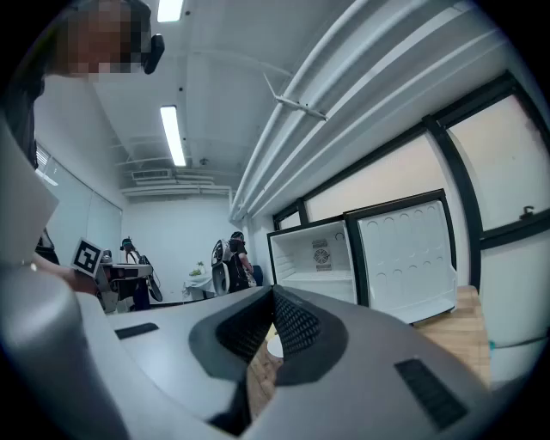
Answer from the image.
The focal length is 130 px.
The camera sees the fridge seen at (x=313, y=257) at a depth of 74.4 centimetres.
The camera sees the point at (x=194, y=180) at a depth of 274.1 centimetres.
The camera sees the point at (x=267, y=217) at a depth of 266.7 centimetres.
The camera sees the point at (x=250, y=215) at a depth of 310.9 centimetres.
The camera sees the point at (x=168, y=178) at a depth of 231.9 centimetres.
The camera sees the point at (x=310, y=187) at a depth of 156.8 centimetres.
